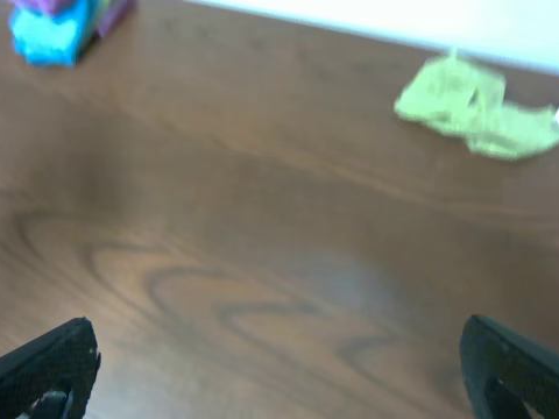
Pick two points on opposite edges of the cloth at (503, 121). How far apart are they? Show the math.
Real size ≈ 21.7 cm
Opposite edges: (415, 78), (553, 146)
Apparent size = sqrt((553 - 415)^2 + (146 - 78)^2) = 154 px
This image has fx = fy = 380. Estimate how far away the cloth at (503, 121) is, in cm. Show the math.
Depth = focal length * real size / apparent size = 380 * 21.7 / 154 = 53.5 cm
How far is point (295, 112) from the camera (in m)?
0.586
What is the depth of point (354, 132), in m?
0.558
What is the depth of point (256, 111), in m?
0.590
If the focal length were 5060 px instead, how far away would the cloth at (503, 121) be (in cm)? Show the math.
Depth = focal length * real size / apparent size = 5060 * 21.7 / 154 = 713.0 cm
